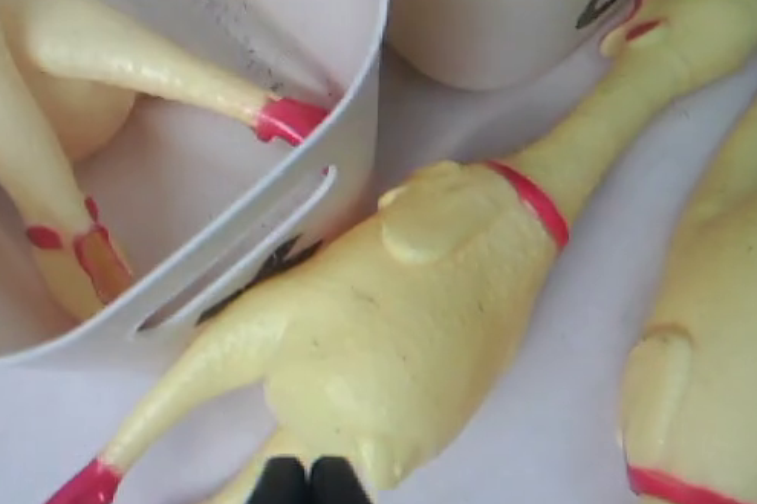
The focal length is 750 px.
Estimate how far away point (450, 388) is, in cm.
24.9
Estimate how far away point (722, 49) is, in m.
0.30
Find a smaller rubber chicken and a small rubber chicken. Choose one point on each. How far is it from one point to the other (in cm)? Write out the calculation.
Smaller rubber chicken: at (707, 408), depth ≈ 24.9 cm
Small rubber chicken: at (376, 344), depth ≈ 24.2 cm
Gap in the image plane ≈ 11.0 cm
Depth gap = 24.9 − 24.2 = 0.7 cm
Straight-line distance = √(gap in the image plane² + depth gap²) = √(11.0² + 0.7²) = 11.0 cm
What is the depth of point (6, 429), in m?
0.34
